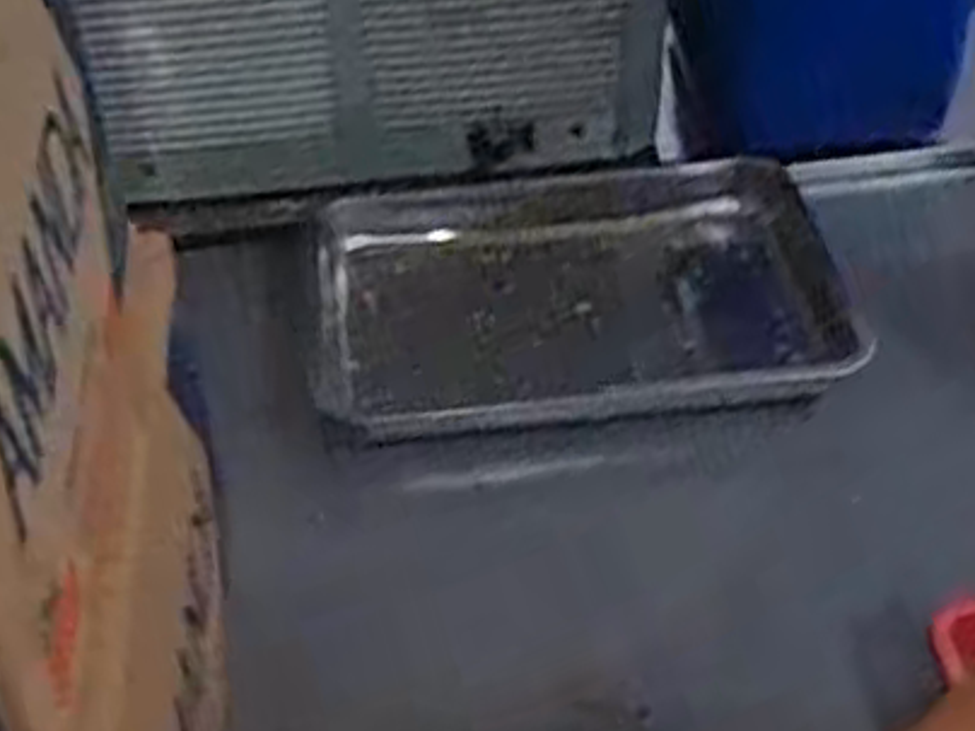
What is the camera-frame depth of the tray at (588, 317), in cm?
108.1
